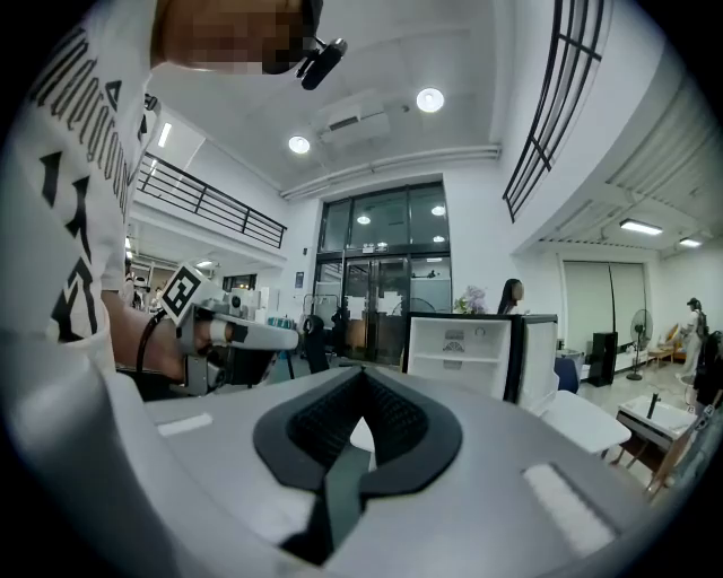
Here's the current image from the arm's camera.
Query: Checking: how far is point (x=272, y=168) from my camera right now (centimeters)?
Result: 359.4 centimeters
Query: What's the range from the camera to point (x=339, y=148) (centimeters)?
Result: 326.5 centimeters
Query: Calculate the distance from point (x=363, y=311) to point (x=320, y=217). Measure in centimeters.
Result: 264.8 centimeters
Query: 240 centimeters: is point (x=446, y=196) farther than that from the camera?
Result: yes
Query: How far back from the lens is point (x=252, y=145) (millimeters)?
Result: 2797 millimeters
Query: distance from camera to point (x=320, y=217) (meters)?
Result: 4.173 meters
